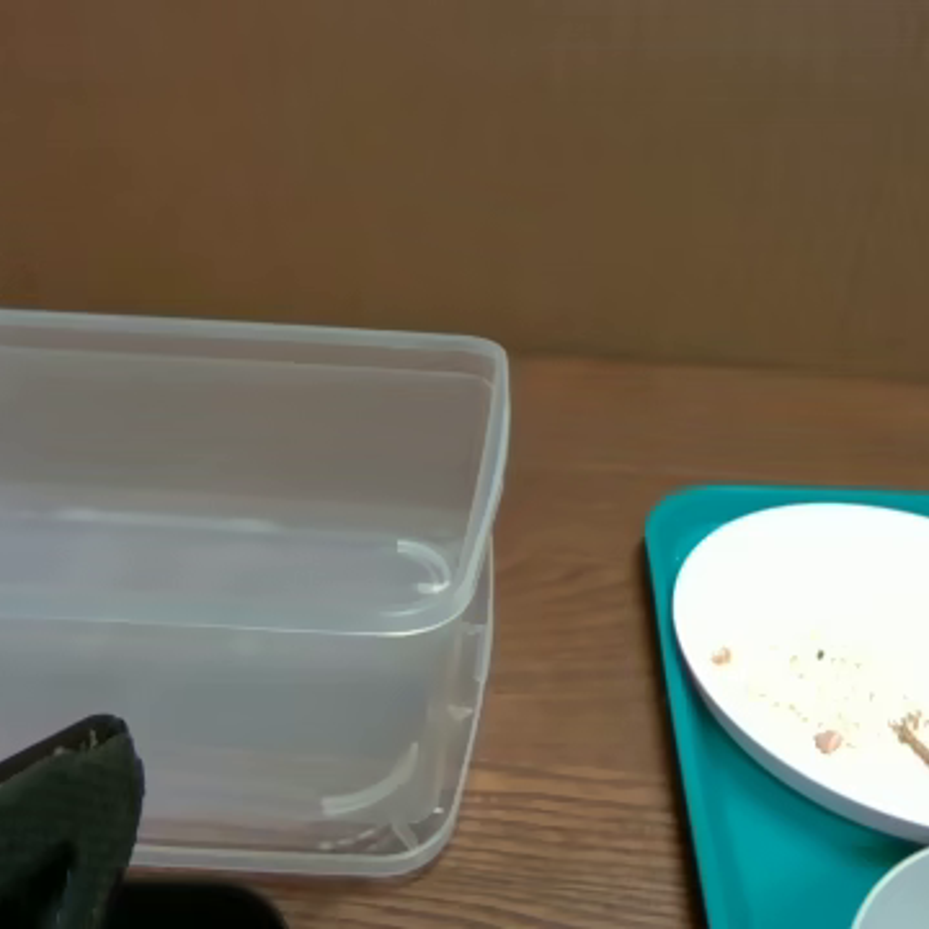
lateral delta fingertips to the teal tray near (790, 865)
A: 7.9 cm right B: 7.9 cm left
A: 7.9 cm right

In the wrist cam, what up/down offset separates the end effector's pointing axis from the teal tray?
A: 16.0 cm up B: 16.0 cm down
B: 16.0 cm down

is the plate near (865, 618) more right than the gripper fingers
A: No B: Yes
B: Yes

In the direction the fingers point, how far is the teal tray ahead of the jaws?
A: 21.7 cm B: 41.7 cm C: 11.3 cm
C: 11.3 cm

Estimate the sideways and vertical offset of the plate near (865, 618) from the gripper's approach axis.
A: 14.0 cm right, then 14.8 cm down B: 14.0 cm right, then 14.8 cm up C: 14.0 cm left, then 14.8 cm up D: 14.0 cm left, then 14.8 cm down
A: 14.0 cm right, then 14.8 cm down

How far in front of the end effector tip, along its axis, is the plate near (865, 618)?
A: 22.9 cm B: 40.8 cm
A: 22.9 cm

